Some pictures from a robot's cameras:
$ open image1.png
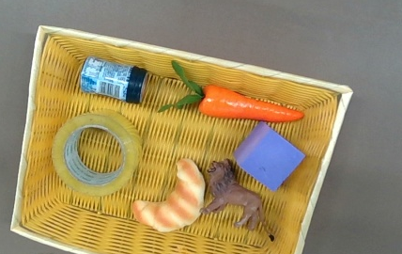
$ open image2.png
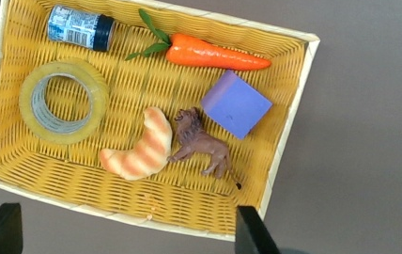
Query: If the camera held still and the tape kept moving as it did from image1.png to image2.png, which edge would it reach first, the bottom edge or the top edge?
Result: The top edge.
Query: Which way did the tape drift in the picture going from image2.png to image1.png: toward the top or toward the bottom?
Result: Toward the bottom.
